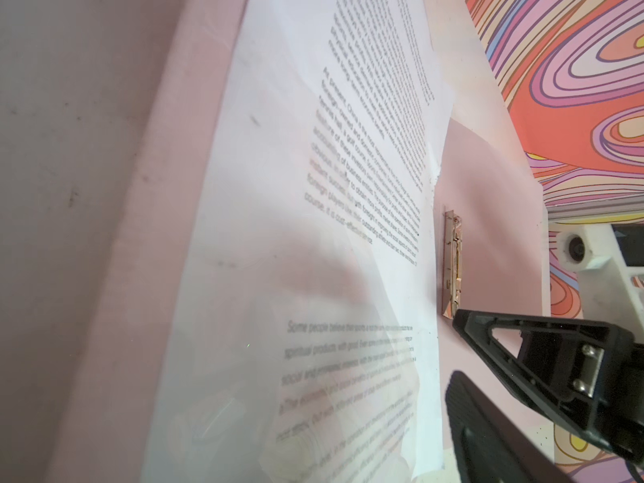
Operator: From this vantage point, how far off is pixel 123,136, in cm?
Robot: Close to 9.9 centimetres.
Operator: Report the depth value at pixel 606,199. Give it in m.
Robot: The depth is 0.695 metres.
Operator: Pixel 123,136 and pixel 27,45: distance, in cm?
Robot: roughly 3.0 centimetres
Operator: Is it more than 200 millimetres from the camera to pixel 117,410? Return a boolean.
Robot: false
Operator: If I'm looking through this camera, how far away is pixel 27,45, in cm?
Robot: I'd say 8.5 centimetres.
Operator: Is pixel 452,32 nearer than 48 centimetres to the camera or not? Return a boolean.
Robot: true
